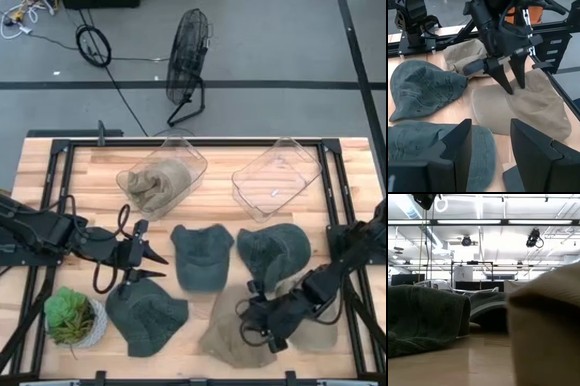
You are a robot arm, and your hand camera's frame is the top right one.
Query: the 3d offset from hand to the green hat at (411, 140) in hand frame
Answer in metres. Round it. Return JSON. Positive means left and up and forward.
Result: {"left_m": 0.12, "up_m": -0.12, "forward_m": 0.16}
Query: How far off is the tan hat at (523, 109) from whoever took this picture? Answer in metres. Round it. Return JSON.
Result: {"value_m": 0.36}
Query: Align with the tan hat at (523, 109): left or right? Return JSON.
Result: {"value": "right"}
